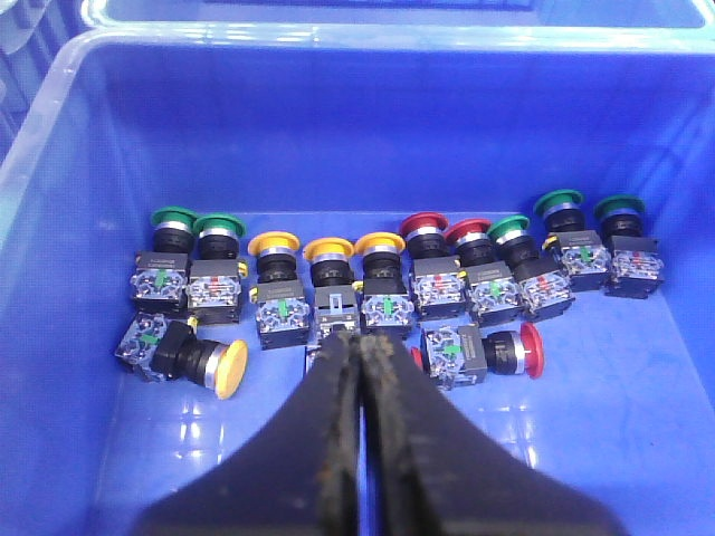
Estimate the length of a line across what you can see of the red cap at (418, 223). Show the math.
Real size ≈ 3.5 cm
Edges: (400, 227), (446, 217)
Apparent size = √((446 − 400)² + (227 − 217)²) = 47 px
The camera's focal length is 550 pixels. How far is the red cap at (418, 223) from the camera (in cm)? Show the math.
Distance from the camera = focal length × real size ÷ apparent size = 550 × 3.5 ÷ 47 = 41.0 cm
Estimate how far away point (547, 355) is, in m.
0.39
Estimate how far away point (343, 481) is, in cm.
6.4
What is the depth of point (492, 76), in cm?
35.1
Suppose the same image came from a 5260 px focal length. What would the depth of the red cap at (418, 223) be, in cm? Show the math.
Distance from the camera = focal length × real size ÷ apparent size = 5260 × 3.5 ÷ 47 = 391.7 cm
